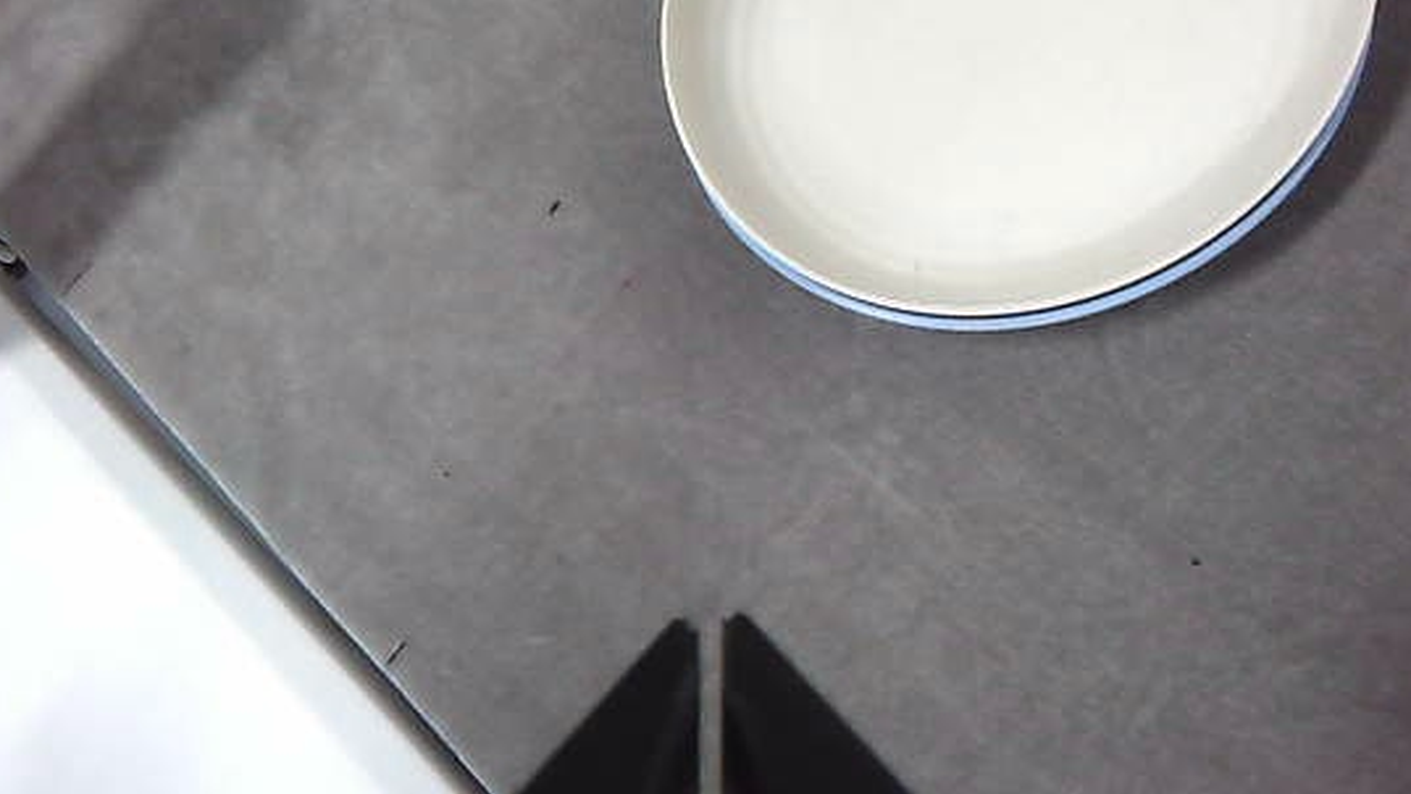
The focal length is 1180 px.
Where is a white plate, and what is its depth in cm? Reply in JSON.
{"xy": [1020, 22], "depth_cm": 36.7}
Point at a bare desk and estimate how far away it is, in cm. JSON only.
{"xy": [366, 164], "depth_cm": 44.5}
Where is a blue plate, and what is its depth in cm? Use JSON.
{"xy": [1081, 308], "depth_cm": 32.0}
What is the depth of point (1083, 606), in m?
0.315
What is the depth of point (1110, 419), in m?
0.327
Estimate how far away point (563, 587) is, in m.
0.367
